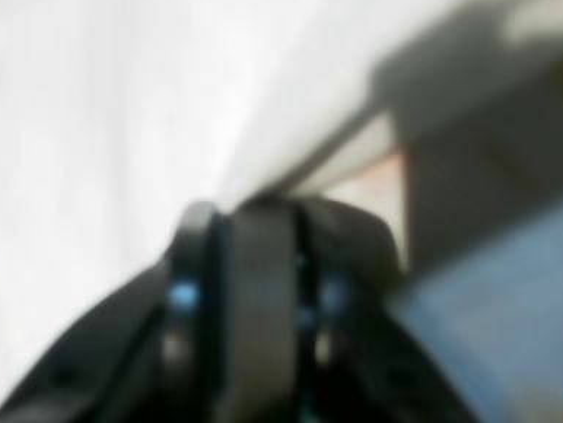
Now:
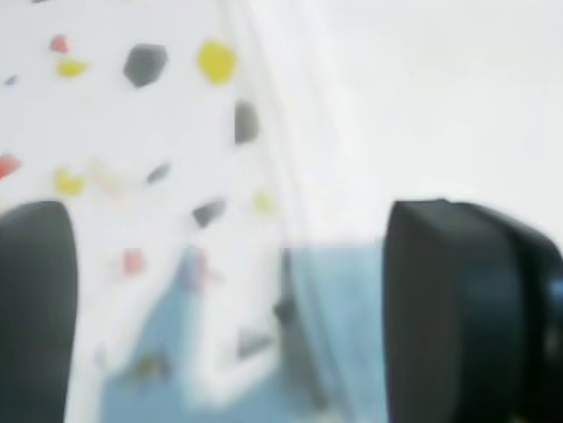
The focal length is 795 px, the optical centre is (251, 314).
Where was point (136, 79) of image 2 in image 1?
out of view
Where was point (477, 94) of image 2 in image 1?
out of view
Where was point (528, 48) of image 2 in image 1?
out of view
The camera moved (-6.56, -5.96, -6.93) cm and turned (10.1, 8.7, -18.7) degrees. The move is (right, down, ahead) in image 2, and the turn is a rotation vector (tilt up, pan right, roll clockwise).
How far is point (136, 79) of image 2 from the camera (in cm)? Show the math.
Same point in image 1: out of view, so can't triangulate
Depth by eye ≈ 22.9 cm
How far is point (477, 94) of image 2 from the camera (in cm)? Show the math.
Same point in image 1: out of view, so can't triangulate
Depth by eye ≈ 18.3 cm
